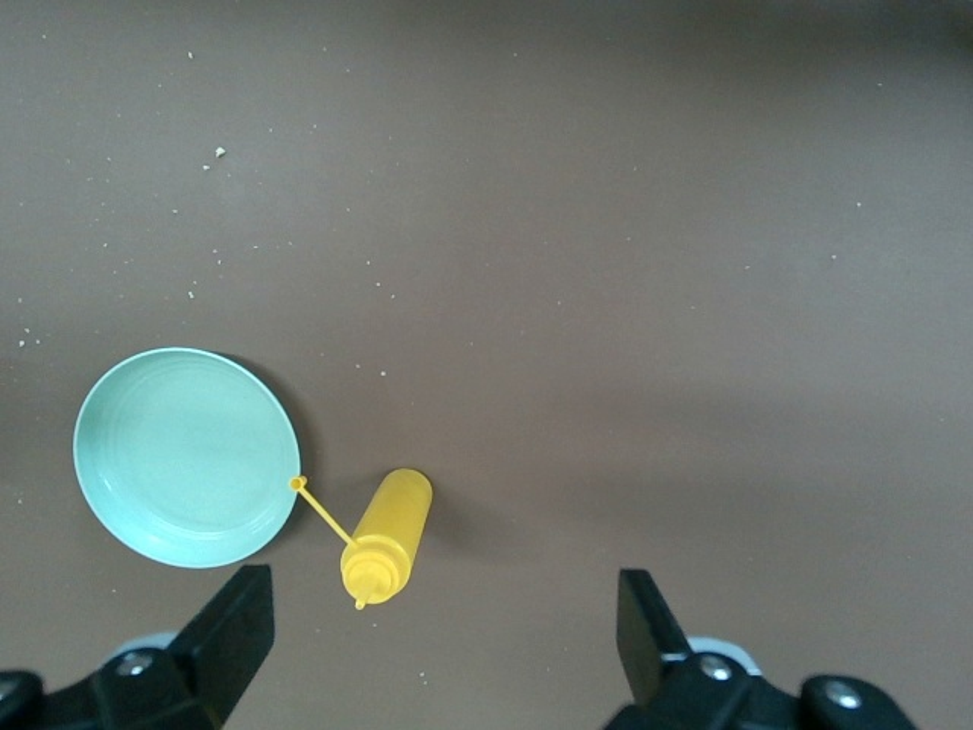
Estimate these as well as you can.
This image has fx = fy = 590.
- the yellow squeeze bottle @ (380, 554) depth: 39.2 cm
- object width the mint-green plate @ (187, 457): 19.5 cm
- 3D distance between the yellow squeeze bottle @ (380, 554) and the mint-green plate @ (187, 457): 24.3 cm
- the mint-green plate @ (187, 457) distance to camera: 52.5 cm
